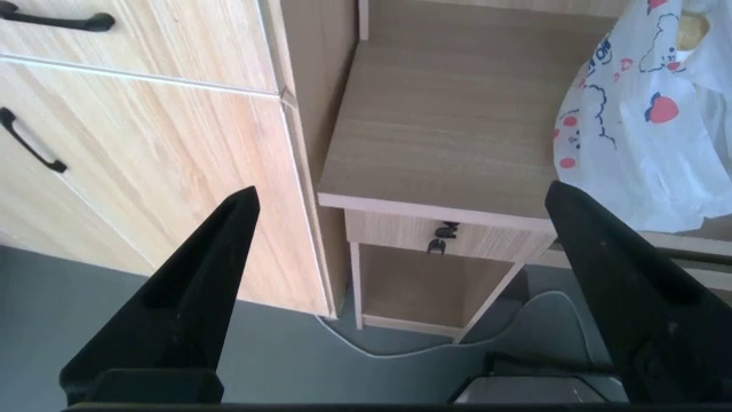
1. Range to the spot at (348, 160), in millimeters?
roughly 510 mm
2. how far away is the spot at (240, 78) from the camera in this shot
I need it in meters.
roughly 0.403 m
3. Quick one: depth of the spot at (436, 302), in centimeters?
roughly 103.1 cm
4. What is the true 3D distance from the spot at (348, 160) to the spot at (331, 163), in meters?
roughly 0.023 m
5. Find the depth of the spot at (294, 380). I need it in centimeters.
roughly 105.4 cm
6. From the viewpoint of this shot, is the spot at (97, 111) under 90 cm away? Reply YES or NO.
YES
